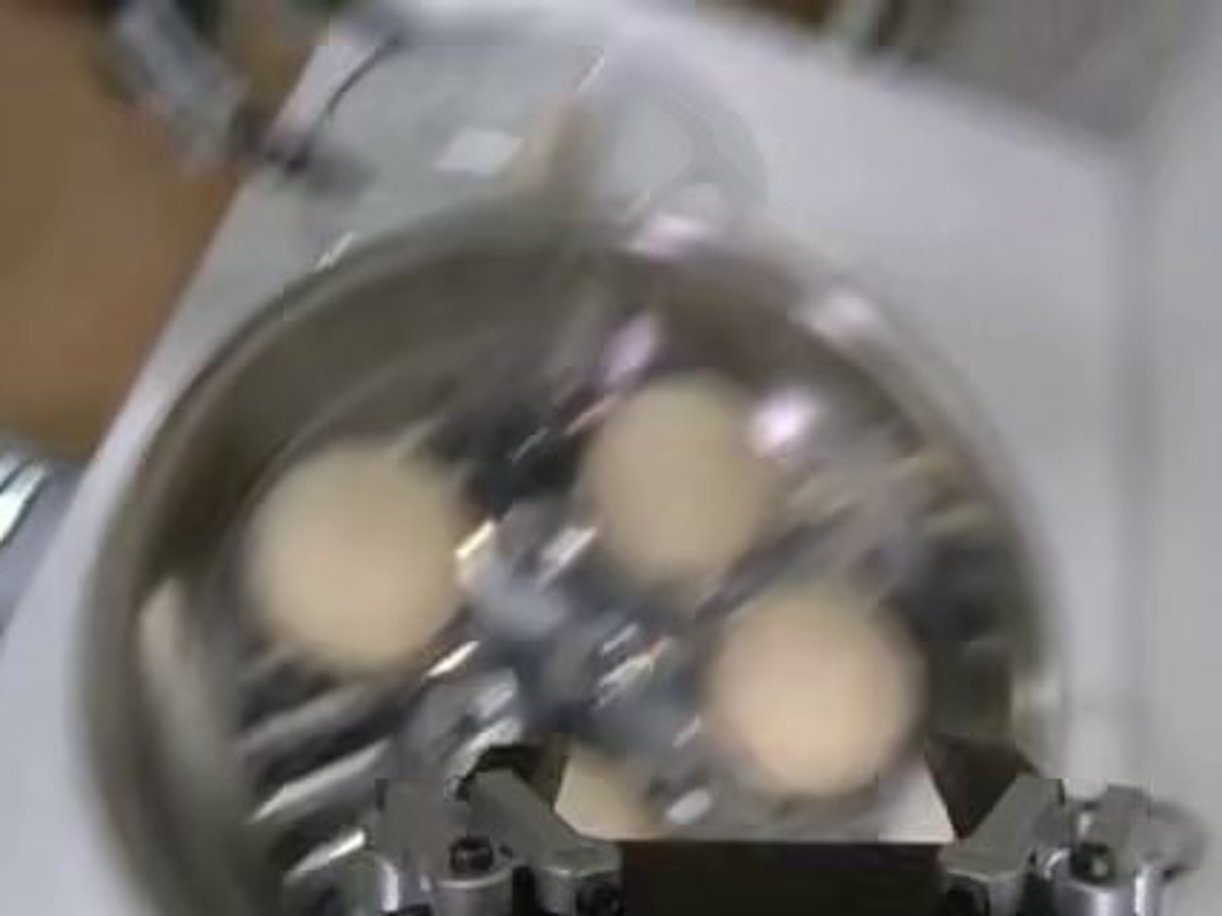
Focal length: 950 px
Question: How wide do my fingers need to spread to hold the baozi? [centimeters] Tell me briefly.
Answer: Around 6.9 cm, I'd say.

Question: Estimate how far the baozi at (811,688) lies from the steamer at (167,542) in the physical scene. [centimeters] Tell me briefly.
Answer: About 21.0 cm, straight-line.

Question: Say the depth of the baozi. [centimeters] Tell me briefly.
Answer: I'd say 32.3 cm.

